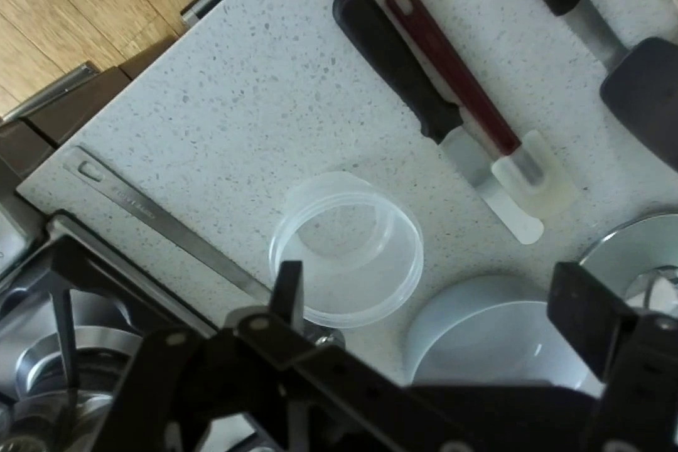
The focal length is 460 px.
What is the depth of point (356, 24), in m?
0.311
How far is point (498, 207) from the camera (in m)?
0.411
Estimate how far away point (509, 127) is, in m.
0.373
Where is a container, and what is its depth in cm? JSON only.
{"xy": [346, 231], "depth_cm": 40.5}
